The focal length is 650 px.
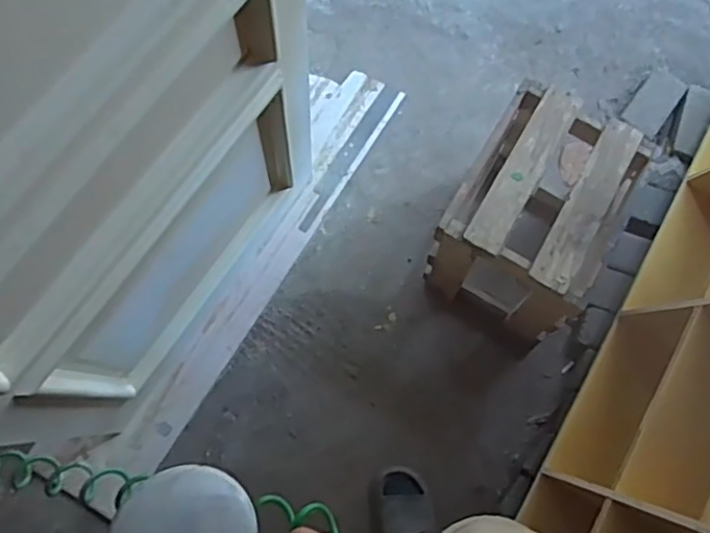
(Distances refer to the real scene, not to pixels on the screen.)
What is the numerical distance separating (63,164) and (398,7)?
1.370 meters

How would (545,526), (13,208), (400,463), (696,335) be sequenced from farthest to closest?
1. (400,463)
2. (545,526)
3. (696,335)
4. (13,208)

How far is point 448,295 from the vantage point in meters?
1.579

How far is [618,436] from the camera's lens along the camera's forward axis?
4.600 feet

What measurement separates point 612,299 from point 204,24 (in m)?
1.161

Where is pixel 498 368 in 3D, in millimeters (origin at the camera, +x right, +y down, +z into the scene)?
(352, 249, 1571)

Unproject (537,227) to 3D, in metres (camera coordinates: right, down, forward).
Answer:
(0.455, -0.095, 1.582)

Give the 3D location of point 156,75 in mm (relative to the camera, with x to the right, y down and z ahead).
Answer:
(-212, -207, 727)

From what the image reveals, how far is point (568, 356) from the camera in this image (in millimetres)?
1546

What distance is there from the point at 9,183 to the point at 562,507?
3.680 feet

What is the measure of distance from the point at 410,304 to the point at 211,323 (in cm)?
47.1

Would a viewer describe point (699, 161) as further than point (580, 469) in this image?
Yes

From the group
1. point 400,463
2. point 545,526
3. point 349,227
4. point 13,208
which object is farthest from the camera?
point 349,227

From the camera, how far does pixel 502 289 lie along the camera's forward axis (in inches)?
58.06

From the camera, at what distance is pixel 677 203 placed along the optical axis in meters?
1.509

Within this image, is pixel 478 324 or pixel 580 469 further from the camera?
pixel 478 324

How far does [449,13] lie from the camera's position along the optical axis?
179.1 centimetres

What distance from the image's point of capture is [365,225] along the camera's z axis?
163.9 cm

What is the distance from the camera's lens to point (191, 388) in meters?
1.581

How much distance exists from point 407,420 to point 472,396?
168mm

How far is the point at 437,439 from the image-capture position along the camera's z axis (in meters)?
1.508

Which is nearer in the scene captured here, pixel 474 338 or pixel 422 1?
pixel 474 338

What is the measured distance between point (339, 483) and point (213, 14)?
1.088m
